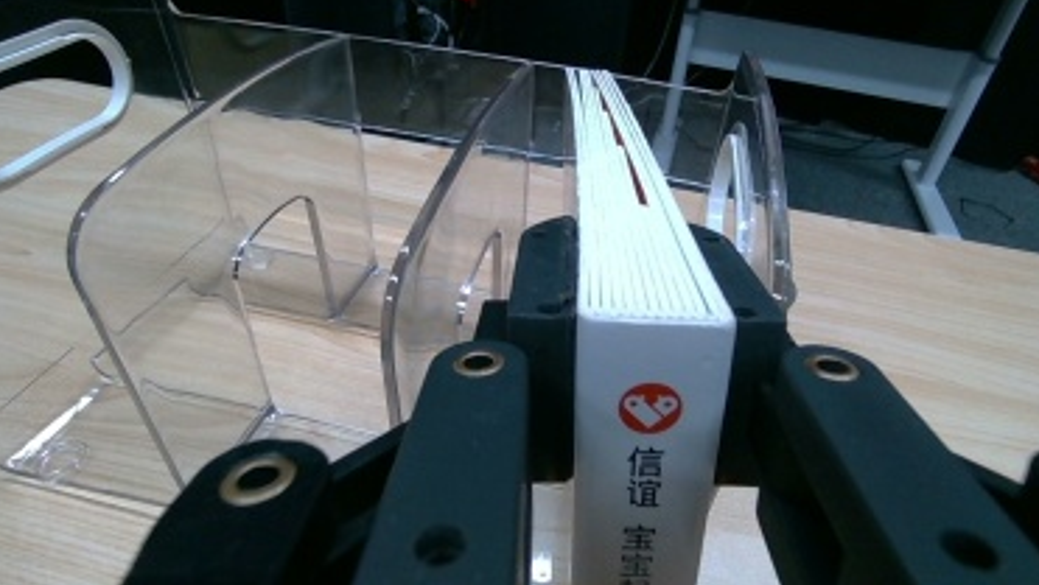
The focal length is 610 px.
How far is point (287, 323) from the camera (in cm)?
28.8
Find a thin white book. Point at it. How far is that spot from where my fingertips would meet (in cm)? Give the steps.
Where the fingertips would meet: at (618, 287), depth ≈ 11.2 cm
Thin white book: at (656, 323), depth ≈ 7.3 cm
Ahead = object depth - fingertip depth = 7.3 - 11.2 = -3.9 cm
Right of the fingertips ≈ 0.1 cm
Down from the fingertips ≈ 0.2 cm
Straight-line distance = sqrt(ahead^2 + right^2 + down^2) = sqrt((-3.9)^2 + 0.1^2 + 0.2^2) = 3.9 cm
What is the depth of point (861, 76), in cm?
160.3
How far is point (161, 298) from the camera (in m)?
0.17
